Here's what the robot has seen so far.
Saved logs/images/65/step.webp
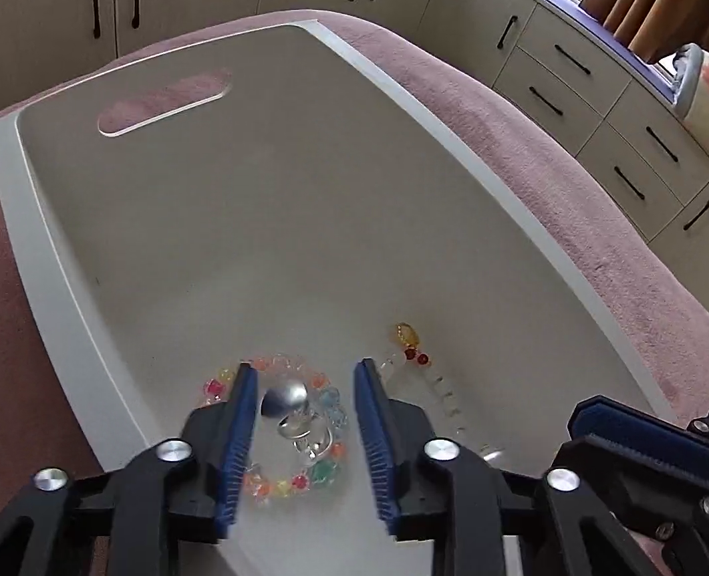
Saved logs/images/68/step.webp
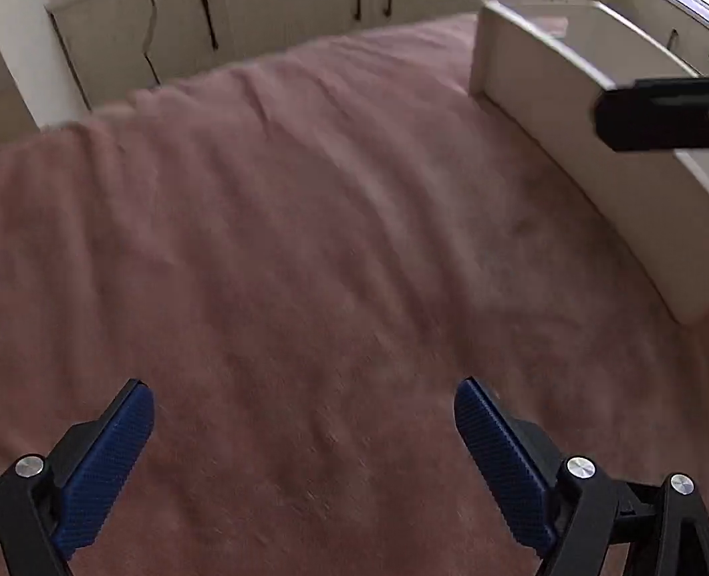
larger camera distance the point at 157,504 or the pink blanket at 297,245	The pink blanket at 297,245.
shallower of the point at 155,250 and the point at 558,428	The point at 558,428.
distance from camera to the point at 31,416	19 cm.
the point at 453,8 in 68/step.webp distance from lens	91 cm.
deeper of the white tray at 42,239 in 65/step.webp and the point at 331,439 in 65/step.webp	The point at 331,439 in 65/step.webp.
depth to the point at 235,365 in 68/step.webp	22 cm.
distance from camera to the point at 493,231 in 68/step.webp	27 cm.
